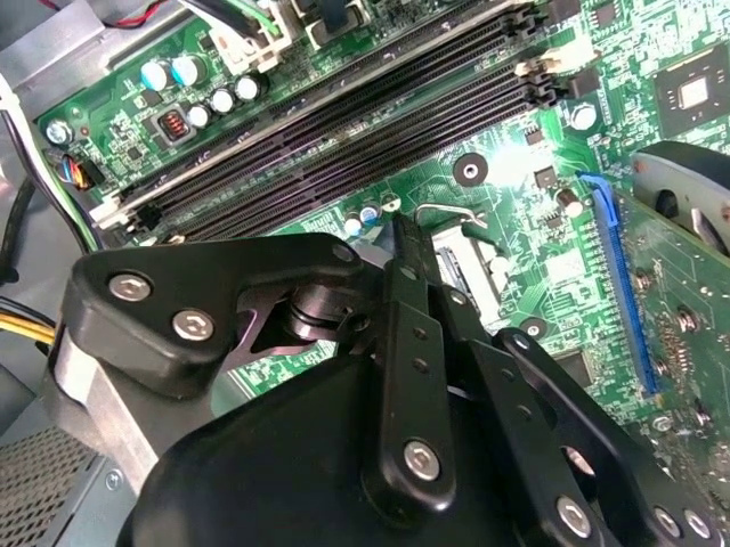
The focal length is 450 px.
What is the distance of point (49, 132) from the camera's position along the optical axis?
14.8cm

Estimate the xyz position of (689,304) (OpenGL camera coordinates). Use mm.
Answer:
(88, -9, -120)

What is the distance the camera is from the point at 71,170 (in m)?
0.142

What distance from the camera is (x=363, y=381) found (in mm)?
83

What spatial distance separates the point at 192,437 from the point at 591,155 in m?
0.148

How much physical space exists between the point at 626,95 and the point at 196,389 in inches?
5.90

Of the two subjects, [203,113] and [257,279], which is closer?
[257,279]

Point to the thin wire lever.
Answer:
[451, 207]

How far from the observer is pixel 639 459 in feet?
0.302

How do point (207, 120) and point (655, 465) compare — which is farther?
point (207, 120)

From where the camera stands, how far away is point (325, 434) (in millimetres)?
69

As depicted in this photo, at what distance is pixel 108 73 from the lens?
0.145 m

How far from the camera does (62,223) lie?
178 millimetres

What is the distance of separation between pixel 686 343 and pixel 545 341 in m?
0.060

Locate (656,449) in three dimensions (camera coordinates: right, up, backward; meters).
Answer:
(0.133, -0.081, -0.203)

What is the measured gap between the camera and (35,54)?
14.3cm

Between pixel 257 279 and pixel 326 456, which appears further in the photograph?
pixel 257 279

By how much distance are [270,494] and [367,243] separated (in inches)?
4.22
